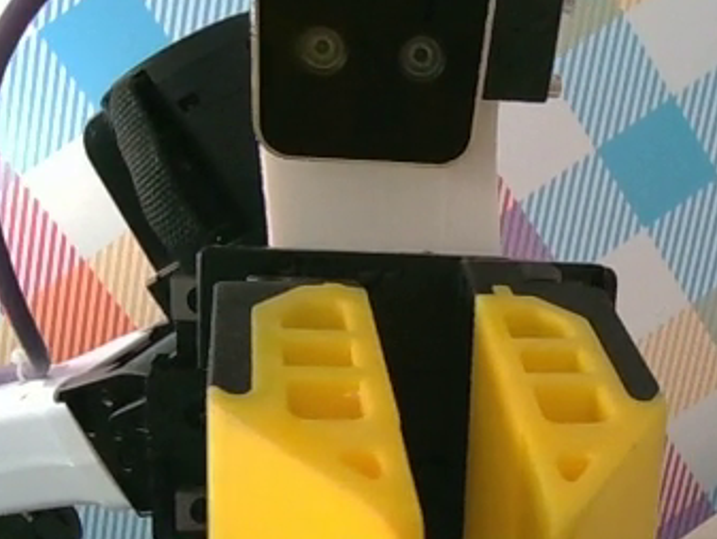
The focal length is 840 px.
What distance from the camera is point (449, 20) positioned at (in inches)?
6.23

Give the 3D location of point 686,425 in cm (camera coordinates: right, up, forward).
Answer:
(32.2, -15.2, 78.0)

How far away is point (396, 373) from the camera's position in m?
0.169

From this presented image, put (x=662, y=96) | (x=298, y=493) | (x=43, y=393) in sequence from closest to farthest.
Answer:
(x=298, y=493)
(x=43, y=393)
(x=662, y=96)

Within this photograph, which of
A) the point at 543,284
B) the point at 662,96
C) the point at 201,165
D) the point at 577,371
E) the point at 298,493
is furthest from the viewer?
the point at 662,96

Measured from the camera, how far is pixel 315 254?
0.171 meters

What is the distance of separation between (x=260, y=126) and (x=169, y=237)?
3.90 inches

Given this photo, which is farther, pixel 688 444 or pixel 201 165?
pixel 688 444

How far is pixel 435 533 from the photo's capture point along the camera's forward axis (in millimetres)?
172

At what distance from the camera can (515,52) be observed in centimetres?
16.3

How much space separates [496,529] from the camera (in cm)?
12.9

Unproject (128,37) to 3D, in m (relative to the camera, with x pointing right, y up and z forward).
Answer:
(-0.192, 0.195, 0.765)

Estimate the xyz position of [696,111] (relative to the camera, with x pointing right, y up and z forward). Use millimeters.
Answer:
(315, 148, 759)

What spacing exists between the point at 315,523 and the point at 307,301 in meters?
0.048

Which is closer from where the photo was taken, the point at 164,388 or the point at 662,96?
the point at 164,388

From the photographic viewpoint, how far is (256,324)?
0.136 metres

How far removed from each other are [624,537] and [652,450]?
0.56 inches

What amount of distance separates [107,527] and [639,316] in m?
0.538

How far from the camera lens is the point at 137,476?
0.994ft

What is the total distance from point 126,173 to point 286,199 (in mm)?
103

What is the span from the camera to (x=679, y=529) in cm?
78.7

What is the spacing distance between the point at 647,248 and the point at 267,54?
673mm

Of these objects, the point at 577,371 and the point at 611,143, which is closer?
the point at 577,371
